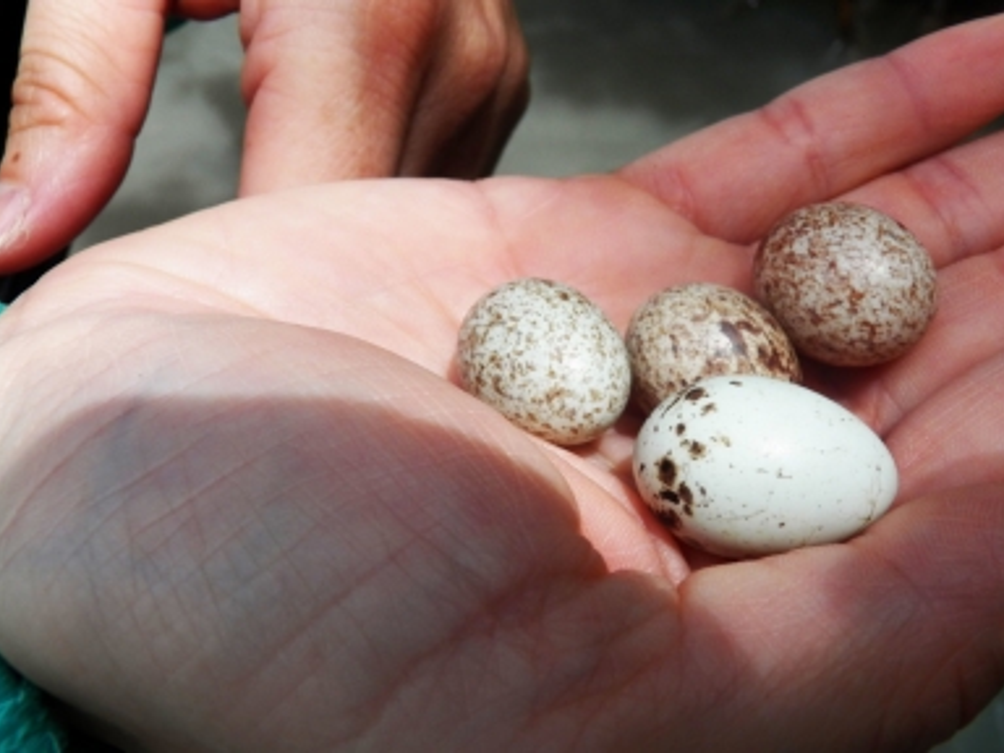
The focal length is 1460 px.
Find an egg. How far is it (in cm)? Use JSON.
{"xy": [759, 466], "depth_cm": 11.6}
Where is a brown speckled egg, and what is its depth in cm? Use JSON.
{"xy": [848, 283], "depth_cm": 13.4}
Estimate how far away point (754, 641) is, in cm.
10.1
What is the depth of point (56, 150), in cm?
12.9
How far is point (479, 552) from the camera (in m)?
0.099
